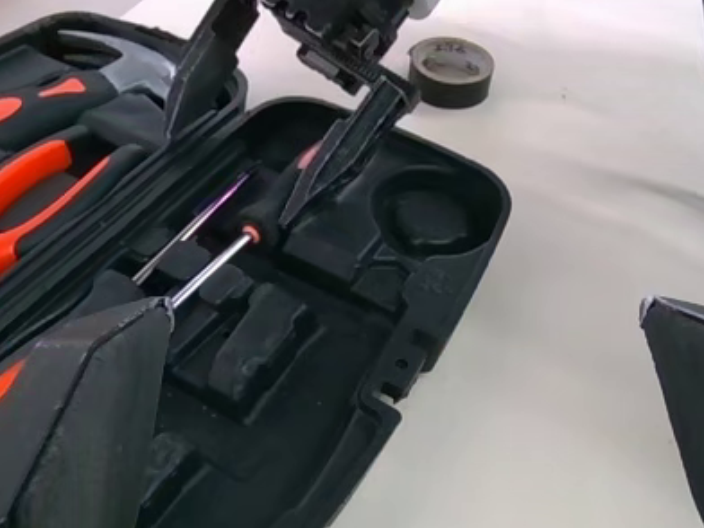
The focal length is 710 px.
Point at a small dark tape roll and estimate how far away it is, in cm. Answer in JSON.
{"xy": [449, 69], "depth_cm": 42.0}
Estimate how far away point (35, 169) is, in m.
0.318
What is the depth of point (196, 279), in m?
0.285
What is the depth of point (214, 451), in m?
0.251
